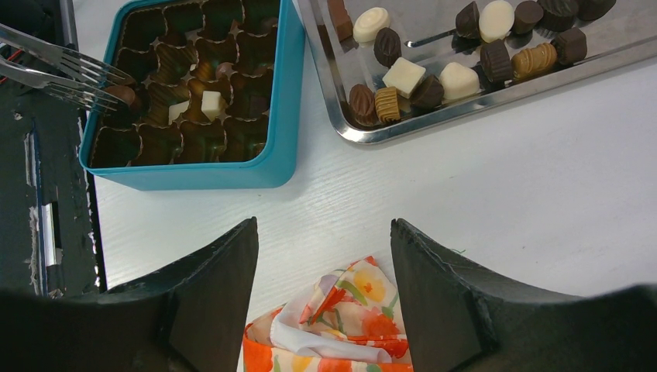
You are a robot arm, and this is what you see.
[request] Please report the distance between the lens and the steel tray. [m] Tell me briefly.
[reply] Seen from the camera, the steel tray lies at a depth of 0.272 m.
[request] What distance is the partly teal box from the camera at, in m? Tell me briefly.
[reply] Seen from the camera, the partly teal box lies at a depth of 0.271 m.
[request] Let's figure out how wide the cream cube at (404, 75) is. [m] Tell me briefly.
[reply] The cream cube at (404, 75) has a width of 0.029 m.
